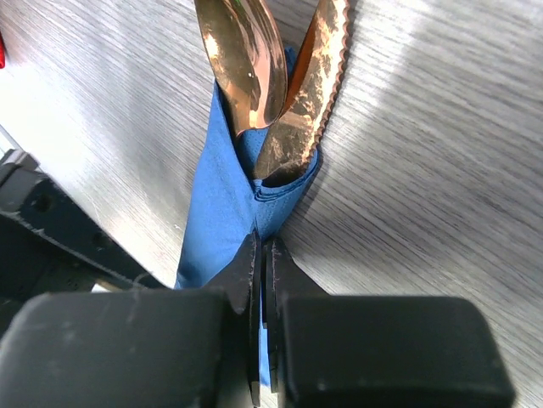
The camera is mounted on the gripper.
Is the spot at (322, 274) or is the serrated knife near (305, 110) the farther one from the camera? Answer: Out of the spot at (322, 274) and the serrated knife near (305, 110), the one further from the camera is the spot at (322, 274).
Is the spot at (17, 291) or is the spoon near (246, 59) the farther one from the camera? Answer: Out of the spot at (17, 291) and the spoon near (246, 59), the one further from the camera is the spot at (17, 291).
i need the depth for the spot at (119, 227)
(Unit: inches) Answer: In camera coordinates, the spot at (119, 227) has a depth of 12.8 in.
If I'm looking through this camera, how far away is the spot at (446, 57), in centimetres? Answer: Measured from the camera, the spot at (446, 57) is 7.3 cm away.
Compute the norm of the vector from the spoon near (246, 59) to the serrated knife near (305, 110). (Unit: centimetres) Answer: The 3D distance between the spoon near (246, 59) and the serrated knife near (305, 110) comes to 2.5 cm.
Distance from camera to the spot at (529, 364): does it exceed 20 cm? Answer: nope
